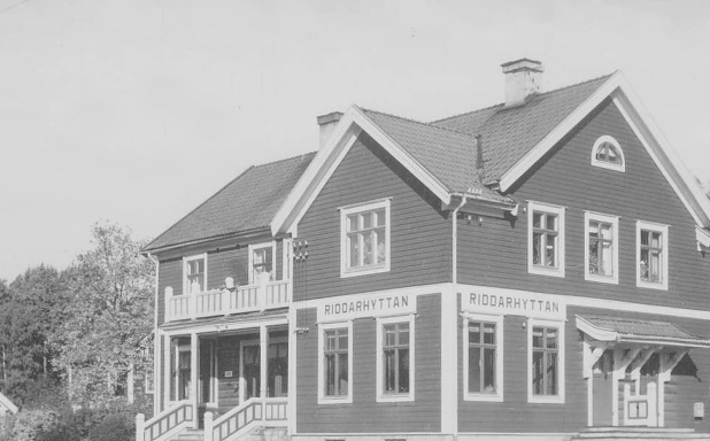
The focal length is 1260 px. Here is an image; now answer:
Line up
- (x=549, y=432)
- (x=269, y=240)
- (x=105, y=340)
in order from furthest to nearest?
(x=105, y=340)
(x=269, y=240)
(x=549, y=432)

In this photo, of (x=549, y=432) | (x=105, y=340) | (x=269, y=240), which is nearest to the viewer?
(x=549, y=432)

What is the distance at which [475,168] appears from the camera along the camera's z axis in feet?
104

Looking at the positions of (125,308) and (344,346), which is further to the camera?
(125,308)

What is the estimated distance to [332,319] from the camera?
3223cm

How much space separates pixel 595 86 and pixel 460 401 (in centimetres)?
938

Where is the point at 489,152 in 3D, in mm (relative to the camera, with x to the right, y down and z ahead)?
(3465, -1753, 32347)

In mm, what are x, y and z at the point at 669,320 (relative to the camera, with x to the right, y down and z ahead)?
(8673, 2774, 34625)

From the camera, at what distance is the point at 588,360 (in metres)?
31.9

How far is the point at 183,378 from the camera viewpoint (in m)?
39.8

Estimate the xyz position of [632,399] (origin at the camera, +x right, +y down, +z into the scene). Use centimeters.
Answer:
(731, 470, 3299)

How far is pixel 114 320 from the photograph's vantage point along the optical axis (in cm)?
6835

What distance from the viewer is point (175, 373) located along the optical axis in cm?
3986

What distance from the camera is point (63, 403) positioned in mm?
50750

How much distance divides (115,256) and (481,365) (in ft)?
138

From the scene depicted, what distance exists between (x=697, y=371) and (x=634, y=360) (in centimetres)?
309

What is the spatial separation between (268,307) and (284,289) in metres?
0.79

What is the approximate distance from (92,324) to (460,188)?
43516 mm

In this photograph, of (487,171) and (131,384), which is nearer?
(487,171)

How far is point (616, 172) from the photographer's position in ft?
110

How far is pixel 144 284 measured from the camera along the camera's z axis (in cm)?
6970

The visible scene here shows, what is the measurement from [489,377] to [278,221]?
7.21 m

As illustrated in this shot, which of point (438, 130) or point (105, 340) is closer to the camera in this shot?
point (438, 130)
